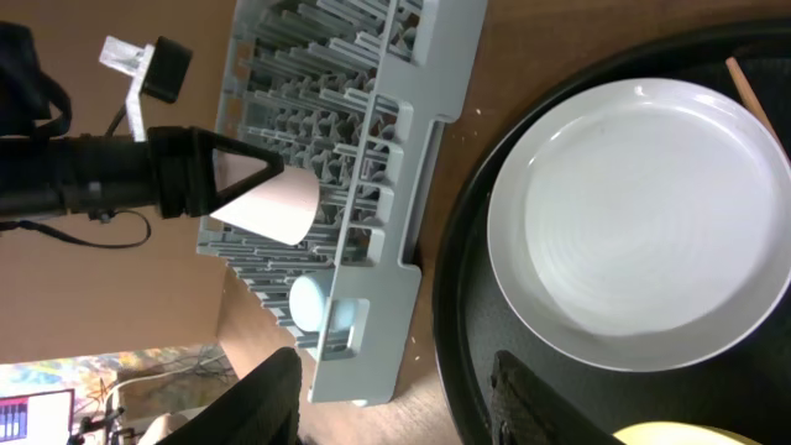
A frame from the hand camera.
### Please state the horizontal and vertical adjustment that aligns the gripper's axis with the black tray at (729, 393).
19 cm right / 11 cm down.

### how far till the fingertips are even with the black tray
9 cm.

### How much lateral travel brings the tool tip in line with the pale plate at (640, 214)?
16 cm right.

### What's the along-axis gap between the gripper tips and the pale plate?
17 cm.

